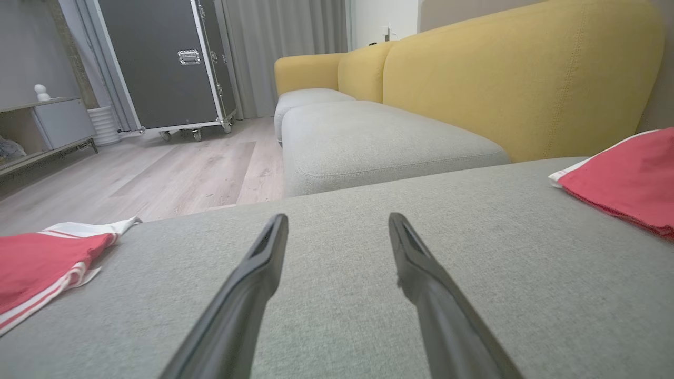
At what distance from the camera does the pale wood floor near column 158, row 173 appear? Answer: 1.66 metres
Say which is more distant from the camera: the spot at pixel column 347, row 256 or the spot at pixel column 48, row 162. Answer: The spot at pixel column 48, row 162
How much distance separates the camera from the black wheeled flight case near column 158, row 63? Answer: 2.05 metres
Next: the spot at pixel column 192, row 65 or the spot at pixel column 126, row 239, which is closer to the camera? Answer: The spot at pixel column 126, row 239
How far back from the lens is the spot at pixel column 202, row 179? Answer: 1.52 metres
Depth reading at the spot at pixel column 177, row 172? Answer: 1.66 metres
